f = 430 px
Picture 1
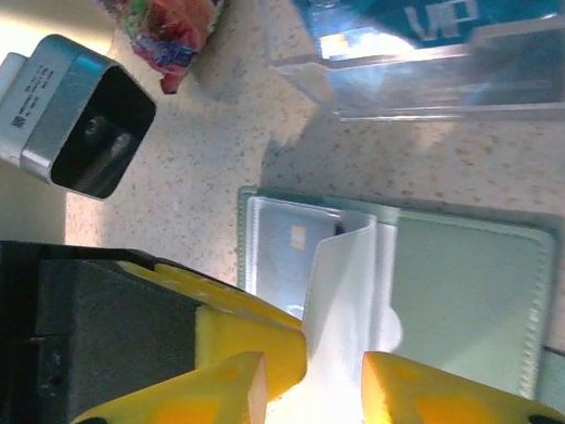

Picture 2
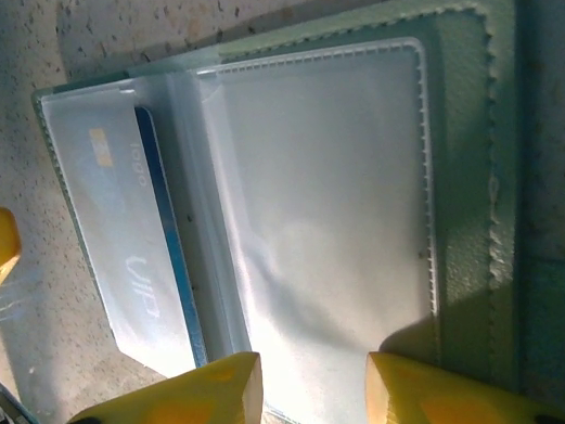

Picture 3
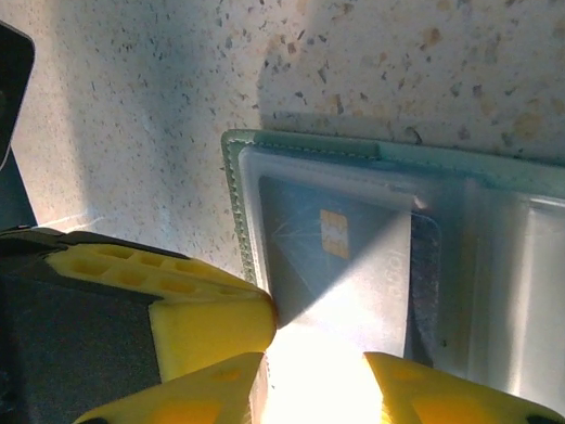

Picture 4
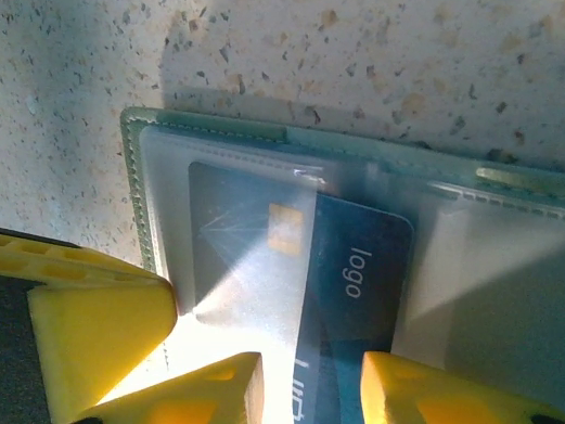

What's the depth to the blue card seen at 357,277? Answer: 0.086 m
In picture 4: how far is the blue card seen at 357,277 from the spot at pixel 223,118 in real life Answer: 0.053 m
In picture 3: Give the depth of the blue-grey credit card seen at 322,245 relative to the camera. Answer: 0.103 m
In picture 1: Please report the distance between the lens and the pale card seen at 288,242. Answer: 0.207 m
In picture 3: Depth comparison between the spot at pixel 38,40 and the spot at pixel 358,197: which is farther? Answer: The spot at pixel 38,40
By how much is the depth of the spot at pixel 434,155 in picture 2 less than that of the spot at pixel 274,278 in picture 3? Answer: 0.058 m
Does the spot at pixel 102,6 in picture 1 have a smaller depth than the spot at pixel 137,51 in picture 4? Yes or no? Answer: No
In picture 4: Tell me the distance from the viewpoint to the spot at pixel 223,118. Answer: 0.110 m
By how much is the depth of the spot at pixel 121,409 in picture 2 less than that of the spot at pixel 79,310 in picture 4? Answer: 0.031 m
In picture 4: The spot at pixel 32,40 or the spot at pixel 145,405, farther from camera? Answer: The spot at pixel 32,40
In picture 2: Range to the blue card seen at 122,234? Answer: 0.134 m
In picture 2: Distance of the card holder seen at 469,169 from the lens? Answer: 0.065 m
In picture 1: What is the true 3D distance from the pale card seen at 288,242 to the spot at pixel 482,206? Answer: 0.092 m
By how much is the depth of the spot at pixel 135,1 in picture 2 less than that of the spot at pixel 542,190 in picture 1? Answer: 0.023 m
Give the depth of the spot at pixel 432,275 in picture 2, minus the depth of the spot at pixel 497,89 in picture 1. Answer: -0.064 m
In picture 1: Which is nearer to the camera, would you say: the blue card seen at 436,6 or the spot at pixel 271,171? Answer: The blue card seen at 436,6
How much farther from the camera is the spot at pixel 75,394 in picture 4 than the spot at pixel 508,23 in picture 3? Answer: 0.031 m
